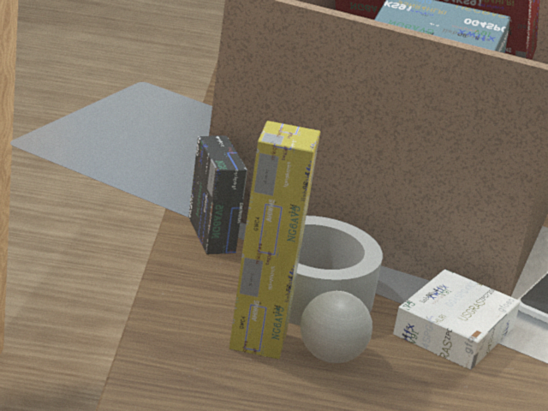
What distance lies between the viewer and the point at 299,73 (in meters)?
1.107

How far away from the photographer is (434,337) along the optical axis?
1.031 metres

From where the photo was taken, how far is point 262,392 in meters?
0.959

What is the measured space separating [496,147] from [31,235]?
1504 millimetres

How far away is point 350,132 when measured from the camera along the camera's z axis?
1.111m

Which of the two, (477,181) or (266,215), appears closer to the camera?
(266,215)

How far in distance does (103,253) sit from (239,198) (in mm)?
1323

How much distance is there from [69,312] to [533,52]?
1.105 metres

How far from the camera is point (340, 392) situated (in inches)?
38.30

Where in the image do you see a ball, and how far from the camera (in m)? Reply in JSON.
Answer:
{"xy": [336, 327], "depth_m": 0.973}

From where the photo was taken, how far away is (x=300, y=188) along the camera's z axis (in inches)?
36.64

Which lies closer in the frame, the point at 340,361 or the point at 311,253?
the point at 340,361

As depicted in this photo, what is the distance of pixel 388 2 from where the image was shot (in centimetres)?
121.0

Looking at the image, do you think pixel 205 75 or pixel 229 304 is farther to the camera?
pixel 205 75

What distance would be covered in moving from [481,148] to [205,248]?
0.259 m

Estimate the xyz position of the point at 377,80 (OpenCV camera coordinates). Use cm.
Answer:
(8.8, -10.7, 108.3)

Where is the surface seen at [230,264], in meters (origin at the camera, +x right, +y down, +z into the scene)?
(-0.038, 0.052, 1.121)

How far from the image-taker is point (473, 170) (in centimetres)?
108.4
